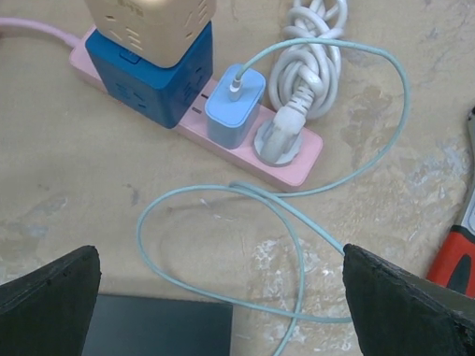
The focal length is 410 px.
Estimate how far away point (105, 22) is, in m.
0.22
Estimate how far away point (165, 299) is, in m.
0.27
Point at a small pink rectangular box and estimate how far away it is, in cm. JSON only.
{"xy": [286, 177], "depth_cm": 28.7}
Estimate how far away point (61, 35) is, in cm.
32.6
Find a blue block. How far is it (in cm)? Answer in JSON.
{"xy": [159, 91], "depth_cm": 24.1}
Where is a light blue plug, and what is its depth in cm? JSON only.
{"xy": [231, 114], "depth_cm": 25.2}
